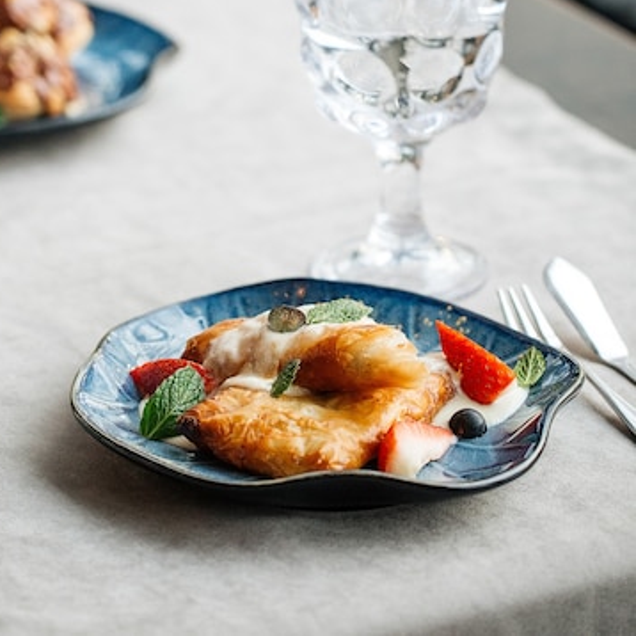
(1) Tell me the distance between the green herb garnish located at (171,404) and the strawberry slice located at (166,370). I need it in inches.
Solution: 1.4 in
(2) The clear wine glass located at (404,59) — depth in inches?
Solution: 52.0 in
(3) Tell me how far into the scene the strawberry slice located at (166,370) sits, measured from the camera. I need it in inches.
Solution: 47.4 in
(4) I need the actual distance from point (41,150) to the golden brown pastry piece located at (308,425), not the on-screen one. I need it in inches.
Solution: 17.1 in
(5) So how far away from us is the blue ceramic plate located at (320,491) in this picture in inches?
Solution: 44.2 in
(6) What distance separates the golden brown pastry piece located at (308,425) from the camera in inches?
Solution: 44.8 in
(7) Camera distance of the green herb garnish located at (171,404) in inches?
Solution: 46.1 in
